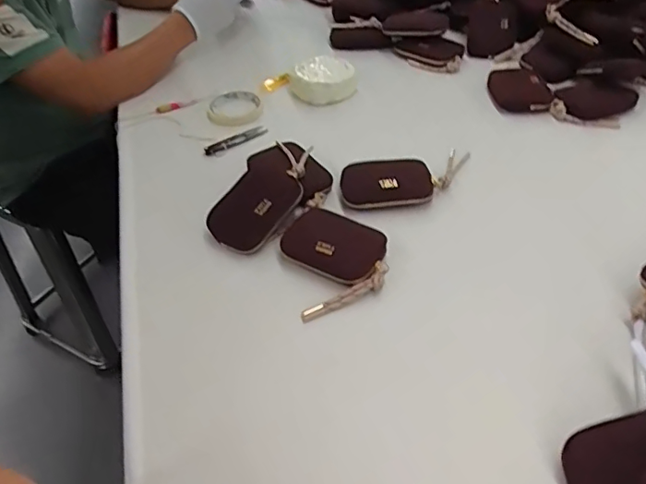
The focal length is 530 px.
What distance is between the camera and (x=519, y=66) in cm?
93.8

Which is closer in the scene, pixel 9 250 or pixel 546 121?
pixel 546 121

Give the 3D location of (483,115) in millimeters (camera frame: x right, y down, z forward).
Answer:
(244, -192, 814)

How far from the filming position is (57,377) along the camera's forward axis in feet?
6.298

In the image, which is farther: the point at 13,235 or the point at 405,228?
the point at 13,235

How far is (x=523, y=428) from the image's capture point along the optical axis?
0.464 metres

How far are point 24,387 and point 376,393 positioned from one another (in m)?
1.837

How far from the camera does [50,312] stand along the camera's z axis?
5.390 ft

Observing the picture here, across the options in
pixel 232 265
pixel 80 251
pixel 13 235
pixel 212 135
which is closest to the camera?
pixel 232 265

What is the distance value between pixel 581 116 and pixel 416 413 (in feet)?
1.880

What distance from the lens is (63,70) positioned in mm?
832

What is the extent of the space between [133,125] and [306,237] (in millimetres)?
427

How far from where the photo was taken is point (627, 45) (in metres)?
0.857

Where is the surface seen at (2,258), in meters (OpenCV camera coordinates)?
(-0.911, 0.046, 1.519)

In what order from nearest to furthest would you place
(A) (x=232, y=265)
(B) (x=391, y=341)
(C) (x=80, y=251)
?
1. (B) (x=391, y=341)
2. (A) (x=232, y=265)
3. (C) (x=80, y=251)

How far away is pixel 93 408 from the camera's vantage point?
1.919m

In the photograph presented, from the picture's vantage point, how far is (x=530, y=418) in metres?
0.468

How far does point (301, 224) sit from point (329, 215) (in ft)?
0.120

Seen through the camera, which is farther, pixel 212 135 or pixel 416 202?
pixel 212 135

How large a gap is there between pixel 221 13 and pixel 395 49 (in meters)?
0.347

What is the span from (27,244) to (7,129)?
63.3 cm

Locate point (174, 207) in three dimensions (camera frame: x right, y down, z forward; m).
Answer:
(-0.185, -0.043, 0.668)

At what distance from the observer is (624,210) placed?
65.1 cm
